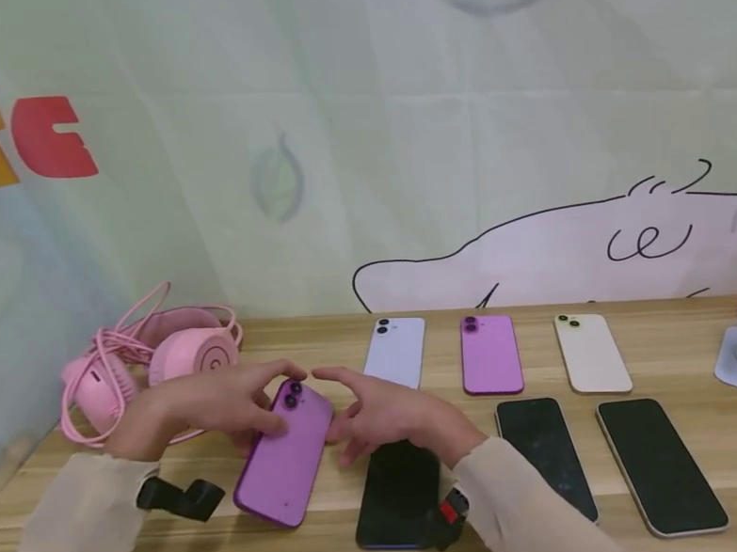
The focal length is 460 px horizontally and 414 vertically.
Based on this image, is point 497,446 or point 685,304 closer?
point 497,446

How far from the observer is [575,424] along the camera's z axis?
1.508 ft

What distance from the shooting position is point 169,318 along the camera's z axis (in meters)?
0.668

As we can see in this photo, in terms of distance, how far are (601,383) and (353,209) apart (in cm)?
37.7

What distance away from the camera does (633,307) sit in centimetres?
61.1

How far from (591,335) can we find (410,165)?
33.7cm

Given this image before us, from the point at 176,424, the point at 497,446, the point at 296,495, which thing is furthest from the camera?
the point at 296,495

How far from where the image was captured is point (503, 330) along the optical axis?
1.969 ft

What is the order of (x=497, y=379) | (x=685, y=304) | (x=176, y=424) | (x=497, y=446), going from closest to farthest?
(x=497, y=446)
(x=176, y=424)
(x=497, y=379)
(x=685, y=304)

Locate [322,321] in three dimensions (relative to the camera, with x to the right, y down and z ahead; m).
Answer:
(-0.063, 0.072, 0.679)

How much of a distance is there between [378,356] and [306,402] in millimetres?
116

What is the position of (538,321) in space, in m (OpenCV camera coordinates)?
(0.233, 0.071, 0.607)

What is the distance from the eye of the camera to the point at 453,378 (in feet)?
1.796

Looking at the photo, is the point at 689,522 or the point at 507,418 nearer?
the point at 689,522

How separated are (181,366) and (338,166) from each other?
0.291 metres

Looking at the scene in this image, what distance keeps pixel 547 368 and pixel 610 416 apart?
9.4 cm

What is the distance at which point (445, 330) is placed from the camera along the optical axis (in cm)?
61.8

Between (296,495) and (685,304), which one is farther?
(685,304)

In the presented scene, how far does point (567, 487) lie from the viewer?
0.427 m

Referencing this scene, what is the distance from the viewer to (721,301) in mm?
593

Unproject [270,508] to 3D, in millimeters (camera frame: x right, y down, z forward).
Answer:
(-79, 216, 415)

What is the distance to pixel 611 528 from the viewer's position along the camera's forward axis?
1.228 feet

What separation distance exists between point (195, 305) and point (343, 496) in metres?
0.360
